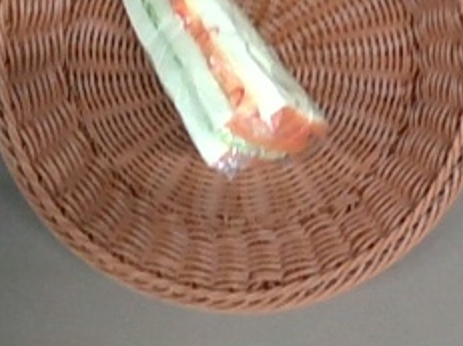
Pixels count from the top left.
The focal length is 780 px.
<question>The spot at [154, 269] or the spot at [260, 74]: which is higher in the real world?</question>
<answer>spot at [260, 74]</answer>
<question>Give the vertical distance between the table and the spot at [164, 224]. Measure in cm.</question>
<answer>2.6</answer>
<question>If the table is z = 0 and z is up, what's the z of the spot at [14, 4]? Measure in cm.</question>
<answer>5.0</answer>
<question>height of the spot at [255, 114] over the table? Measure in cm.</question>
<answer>12.1</answer>
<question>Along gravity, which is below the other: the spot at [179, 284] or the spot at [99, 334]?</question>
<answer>spot at [99, 334]</answer>
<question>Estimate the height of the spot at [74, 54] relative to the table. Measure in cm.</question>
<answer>1.8</answer>
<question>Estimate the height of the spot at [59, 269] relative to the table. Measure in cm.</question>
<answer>0.0</answer>
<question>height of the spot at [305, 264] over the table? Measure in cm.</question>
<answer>4.2</answer>
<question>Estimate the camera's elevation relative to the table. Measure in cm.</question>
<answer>49.5</answer>
